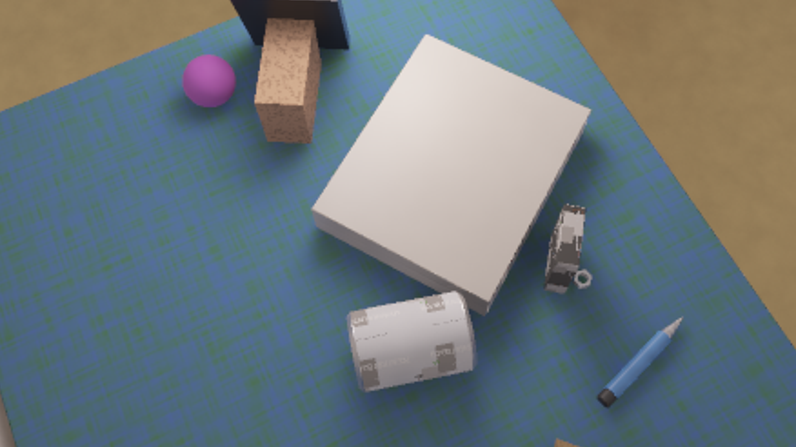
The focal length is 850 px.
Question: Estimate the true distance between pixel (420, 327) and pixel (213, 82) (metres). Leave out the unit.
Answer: 0.347

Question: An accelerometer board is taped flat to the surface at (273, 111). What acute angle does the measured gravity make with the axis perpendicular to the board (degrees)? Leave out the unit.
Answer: 88

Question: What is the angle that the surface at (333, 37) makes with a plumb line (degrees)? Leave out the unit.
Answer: 14

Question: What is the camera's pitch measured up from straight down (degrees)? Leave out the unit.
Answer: 22

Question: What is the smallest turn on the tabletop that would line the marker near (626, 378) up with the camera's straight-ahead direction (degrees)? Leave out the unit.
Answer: 49

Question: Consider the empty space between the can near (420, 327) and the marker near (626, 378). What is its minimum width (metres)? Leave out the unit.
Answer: 0.118

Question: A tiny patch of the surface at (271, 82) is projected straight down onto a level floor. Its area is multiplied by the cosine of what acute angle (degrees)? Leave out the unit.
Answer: 0

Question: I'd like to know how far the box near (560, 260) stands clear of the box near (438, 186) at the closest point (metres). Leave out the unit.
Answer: 0.021

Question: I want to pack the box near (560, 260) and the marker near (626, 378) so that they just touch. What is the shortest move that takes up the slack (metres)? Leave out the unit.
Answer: 0.088

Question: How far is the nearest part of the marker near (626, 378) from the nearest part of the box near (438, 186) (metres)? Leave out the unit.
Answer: 0.128

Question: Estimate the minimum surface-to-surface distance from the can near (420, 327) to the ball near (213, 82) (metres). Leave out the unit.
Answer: 0.279

